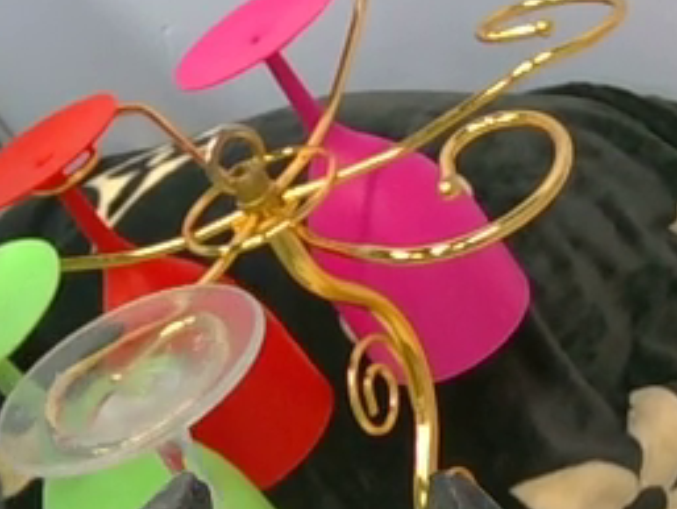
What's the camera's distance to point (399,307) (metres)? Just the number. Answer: 0.435
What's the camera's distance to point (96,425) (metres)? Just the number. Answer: 0.230
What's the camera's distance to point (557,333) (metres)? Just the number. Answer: 0.555
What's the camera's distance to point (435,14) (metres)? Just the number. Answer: 0.724
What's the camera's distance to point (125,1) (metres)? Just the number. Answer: 0.839
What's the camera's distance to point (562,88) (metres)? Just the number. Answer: 0.703
